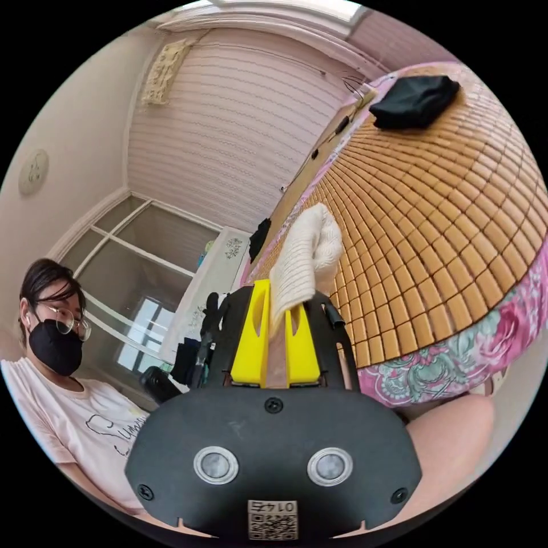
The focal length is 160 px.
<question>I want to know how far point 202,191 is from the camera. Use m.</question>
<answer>About 1.933 m</answer>
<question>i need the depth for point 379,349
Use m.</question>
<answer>About 0.206 m</answer>
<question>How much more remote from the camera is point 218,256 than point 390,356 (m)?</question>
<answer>About 1.799 m</answer>
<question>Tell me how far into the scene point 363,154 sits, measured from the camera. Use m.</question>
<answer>About 0.428 m</answer>
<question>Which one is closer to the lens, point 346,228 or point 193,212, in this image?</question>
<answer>Point 346,228</answer>
